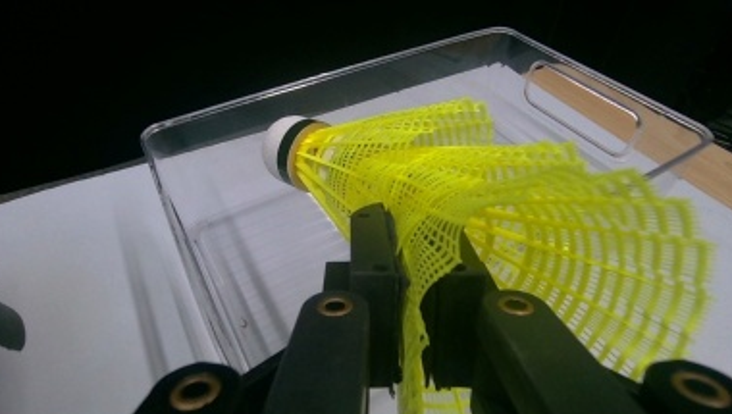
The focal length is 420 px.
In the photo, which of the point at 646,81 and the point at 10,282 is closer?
the point at 10,282

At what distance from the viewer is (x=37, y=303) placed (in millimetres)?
229

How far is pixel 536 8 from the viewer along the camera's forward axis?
3.493 feet

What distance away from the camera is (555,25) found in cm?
119.8

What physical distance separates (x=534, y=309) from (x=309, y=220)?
8.48 inches

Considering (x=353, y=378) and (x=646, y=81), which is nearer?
(x=353, y=378)

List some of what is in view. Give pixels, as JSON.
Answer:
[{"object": "yellow shuttlecock", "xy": [494, 203]}]

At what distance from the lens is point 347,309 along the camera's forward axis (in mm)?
69

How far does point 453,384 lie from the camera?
74mm

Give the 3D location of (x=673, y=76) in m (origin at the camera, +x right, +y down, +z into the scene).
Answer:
(0.923, -0.394, 1.260)

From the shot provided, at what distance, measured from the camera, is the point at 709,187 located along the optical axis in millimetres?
326

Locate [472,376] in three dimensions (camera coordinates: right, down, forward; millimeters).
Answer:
(19, 30, 75)

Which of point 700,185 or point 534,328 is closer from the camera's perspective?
point 534,328

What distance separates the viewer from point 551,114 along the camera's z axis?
35.9 cm

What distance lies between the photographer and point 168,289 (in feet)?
0.778

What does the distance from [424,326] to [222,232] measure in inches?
8.47

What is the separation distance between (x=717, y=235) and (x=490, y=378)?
0.952 ft

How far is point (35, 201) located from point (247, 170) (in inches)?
5.58
